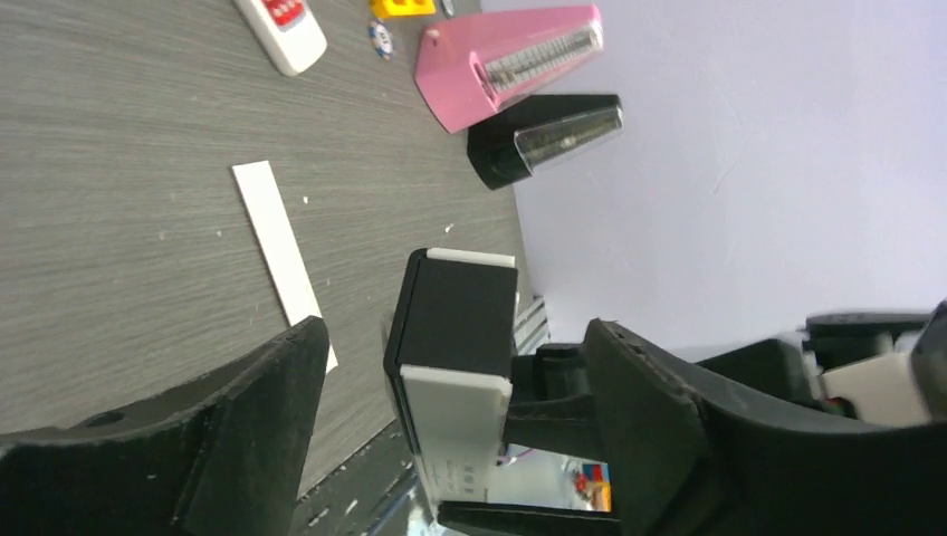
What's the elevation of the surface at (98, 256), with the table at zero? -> 0.0 centimeters
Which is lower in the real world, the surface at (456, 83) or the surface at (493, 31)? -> The surface at (456, 83)
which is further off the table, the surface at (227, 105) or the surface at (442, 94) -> The surface at (442, 94)
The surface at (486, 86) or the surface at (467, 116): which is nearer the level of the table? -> The surface at (467, 116)
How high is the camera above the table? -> 24.0 centimeters
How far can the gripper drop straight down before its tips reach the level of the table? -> 17.6 centimeters
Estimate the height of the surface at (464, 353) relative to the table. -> 19.2 centimeters
